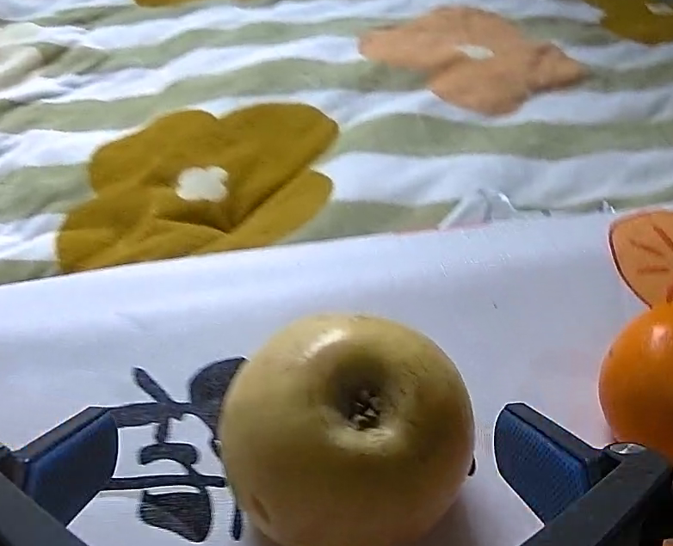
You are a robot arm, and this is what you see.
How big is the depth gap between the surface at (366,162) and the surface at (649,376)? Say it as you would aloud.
Sixteen inches.
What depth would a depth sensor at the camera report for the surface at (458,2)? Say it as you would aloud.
Thirty-five inches.
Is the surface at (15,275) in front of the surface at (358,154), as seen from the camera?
Yes.
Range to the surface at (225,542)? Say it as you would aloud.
Seven inches.
